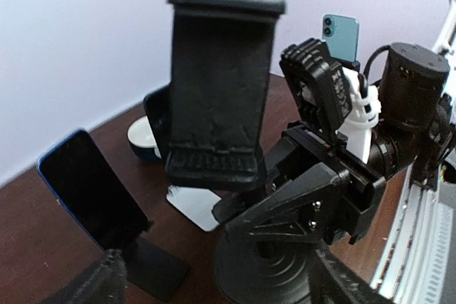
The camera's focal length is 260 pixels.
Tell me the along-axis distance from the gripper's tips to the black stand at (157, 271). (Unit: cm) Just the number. 16.1
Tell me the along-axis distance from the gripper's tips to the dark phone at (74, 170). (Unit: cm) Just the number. 14.0
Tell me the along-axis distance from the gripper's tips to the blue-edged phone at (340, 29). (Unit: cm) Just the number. 37.3
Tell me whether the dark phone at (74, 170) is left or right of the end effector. left
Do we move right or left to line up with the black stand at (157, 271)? left
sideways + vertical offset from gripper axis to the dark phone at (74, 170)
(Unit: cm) left 14.8, down 4.9
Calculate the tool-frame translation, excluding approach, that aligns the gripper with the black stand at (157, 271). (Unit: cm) left 8.7, down 23.9
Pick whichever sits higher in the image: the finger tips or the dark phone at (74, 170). the dark phone at (74, 170)
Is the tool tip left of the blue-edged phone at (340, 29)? yes
